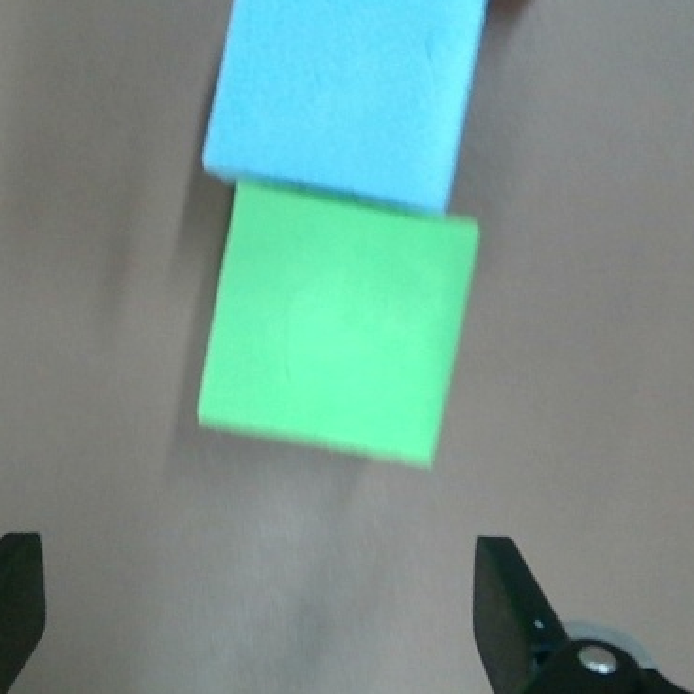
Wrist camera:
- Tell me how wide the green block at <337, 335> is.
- Roughly 0.060 meters
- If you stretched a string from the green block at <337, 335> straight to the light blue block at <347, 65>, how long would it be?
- Roughly 0.065 meters
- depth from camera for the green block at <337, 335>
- Roughly 0.181 meters
